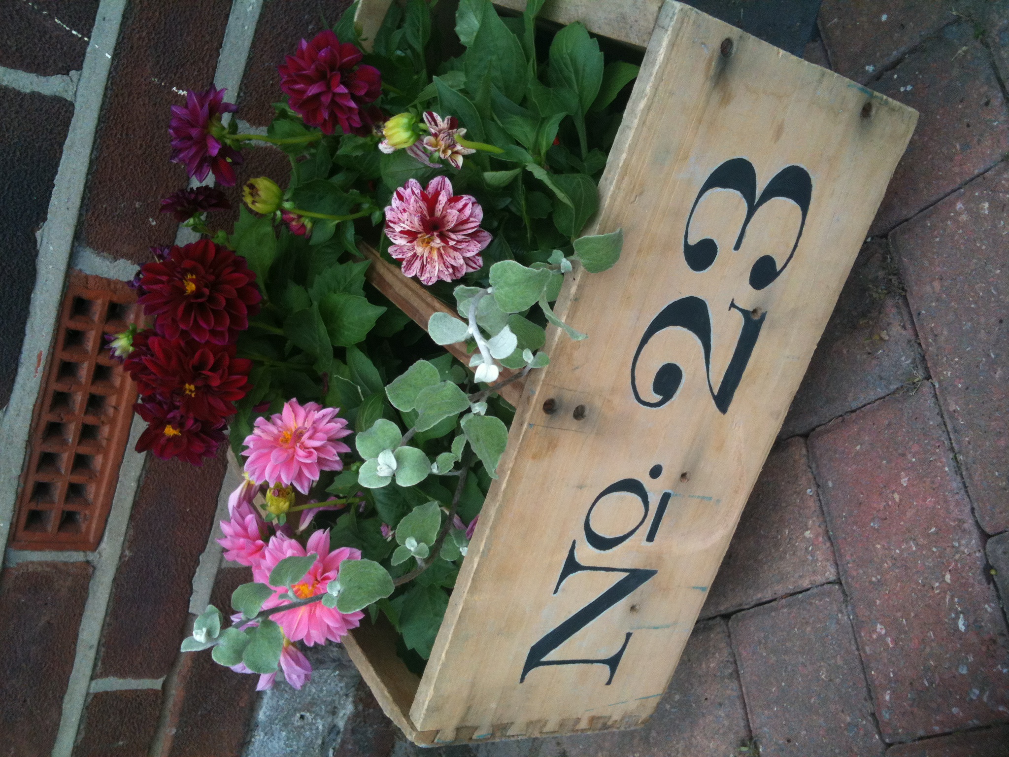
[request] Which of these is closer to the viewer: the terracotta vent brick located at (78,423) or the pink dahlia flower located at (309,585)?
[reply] The pink dahlia flower.
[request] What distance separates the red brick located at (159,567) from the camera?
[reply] 0.923 meters.
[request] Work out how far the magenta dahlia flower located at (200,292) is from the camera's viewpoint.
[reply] 0.628 meters.
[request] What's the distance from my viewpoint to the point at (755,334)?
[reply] 0.642 meters.
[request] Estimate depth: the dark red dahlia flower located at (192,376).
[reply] 0.633 meters.
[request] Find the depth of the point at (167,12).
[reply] 0.783 meters.
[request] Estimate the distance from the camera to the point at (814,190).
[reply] 0.627 meters.
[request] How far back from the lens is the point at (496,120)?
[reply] 0.606 meters.
